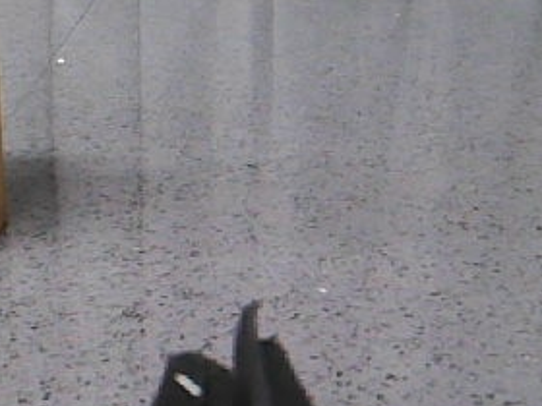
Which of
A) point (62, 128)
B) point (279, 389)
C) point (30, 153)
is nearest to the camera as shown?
point (279, 389)

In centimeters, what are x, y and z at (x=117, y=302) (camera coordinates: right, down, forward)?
(-5.2, 3.4, 32.1)

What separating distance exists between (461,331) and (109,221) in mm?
144

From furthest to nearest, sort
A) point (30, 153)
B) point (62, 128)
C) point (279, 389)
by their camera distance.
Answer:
1. point (62, 128)
2. point (30, 153)
3. point (279, 389)

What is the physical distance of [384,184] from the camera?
1.378ft

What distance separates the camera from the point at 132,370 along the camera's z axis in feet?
0.944

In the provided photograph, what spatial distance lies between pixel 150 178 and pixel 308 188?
7.0cm

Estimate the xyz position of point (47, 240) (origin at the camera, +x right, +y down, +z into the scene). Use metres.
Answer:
(-0.085, 0.014, 0.360)

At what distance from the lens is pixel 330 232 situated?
37.5 cm

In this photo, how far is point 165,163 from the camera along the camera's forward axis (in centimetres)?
43.3

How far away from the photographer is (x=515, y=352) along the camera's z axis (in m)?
0.304

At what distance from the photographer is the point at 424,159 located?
1.467ft

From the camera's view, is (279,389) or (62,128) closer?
(279,389)

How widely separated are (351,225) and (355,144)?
90 millimetres

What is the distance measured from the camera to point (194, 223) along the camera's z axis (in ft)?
1.241

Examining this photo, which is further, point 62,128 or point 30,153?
point 62,128

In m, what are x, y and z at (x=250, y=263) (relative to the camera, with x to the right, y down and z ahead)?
(-0.008, 0.022, 0.350)

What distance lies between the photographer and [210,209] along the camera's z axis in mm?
390

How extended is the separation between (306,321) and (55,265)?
9.5 centimetres

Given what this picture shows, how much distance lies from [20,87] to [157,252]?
0.709ft

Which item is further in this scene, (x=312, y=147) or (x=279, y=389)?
(x=312, y=147)

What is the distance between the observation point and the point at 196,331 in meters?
0.308

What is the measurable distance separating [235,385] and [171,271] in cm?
24.1
